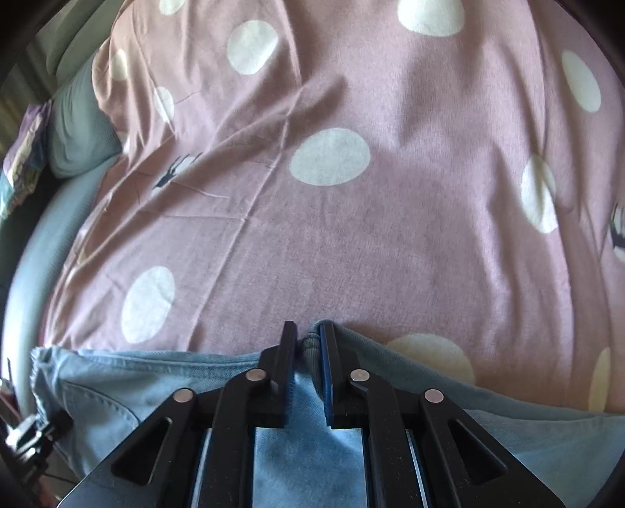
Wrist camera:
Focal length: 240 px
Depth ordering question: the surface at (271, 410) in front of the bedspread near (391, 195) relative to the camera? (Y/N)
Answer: Y.
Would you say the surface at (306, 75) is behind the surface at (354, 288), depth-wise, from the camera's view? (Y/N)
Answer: Y.
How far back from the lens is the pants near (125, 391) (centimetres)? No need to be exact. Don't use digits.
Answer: Eleven centimetres.
